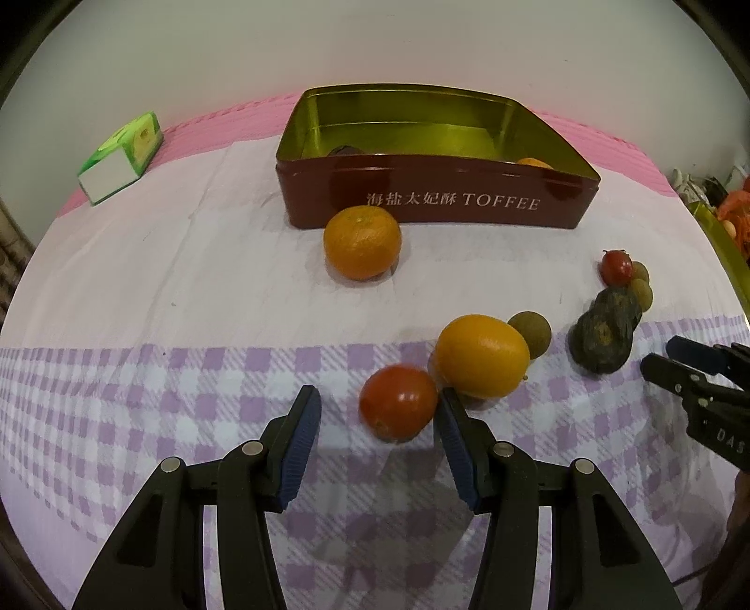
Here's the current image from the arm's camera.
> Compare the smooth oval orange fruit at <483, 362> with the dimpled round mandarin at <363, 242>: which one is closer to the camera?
The smooth oval orange fruit
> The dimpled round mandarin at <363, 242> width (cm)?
~3.9 cm
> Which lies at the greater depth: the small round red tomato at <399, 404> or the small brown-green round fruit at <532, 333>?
The small brown-green round fruit
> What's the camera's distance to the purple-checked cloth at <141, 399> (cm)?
~11.4 cm
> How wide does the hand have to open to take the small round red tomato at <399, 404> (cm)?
~3.0 cm
